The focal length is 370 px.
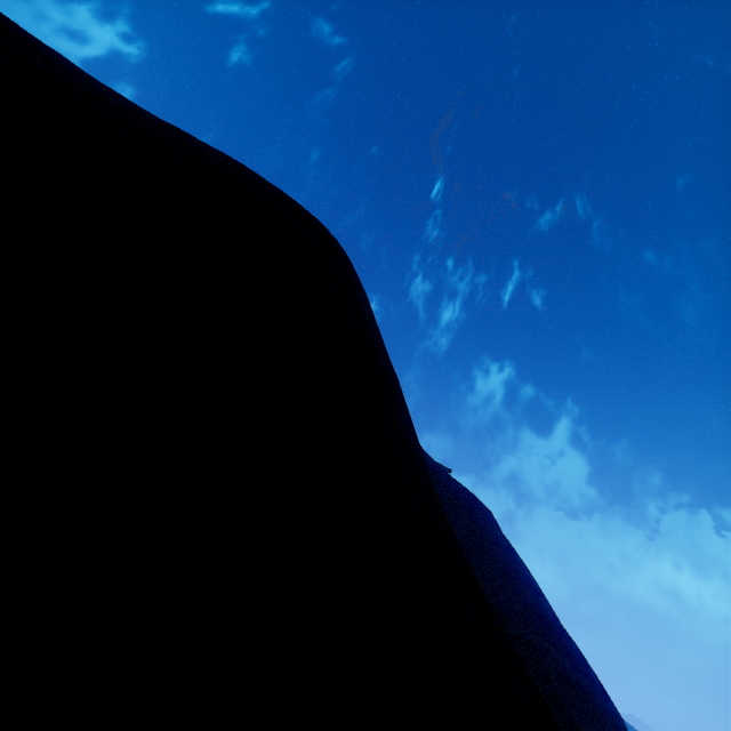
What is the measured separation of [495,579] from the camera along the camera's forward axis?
16812 millimetres

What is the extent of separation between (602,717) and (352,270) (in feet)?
60.2

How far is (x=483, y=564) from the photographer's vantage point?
17188 mm

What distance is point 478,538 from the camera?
18.3 metres

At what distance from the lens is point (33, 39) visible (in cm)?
203

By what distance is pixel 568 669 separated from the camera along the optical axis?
1327cm

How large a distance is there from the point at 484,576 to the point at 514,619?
74.5 inches

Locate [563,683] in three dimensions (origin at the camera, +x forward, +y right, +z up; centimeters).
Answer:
(1261, 684, -1097)

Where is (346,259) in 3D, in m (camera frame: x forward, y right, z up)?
(3.02, -0.16, 0.87)

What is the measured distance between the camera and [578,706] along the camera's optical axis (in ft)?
40.3

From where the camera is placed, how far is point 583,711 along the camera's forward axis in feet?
40.3

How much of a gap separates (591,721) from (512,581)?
18.2 ft

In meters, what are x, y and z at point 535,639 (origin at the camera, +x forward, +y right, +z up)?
(13.99, 6.49, -10.47)

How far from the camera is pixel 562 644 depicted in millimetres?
15430

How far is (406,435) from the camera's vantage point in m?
2.19
